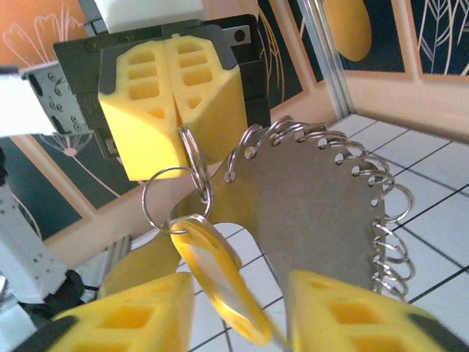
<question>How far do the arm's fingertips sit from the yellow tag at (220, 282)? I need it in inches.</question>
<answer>0.3 in.</answer>
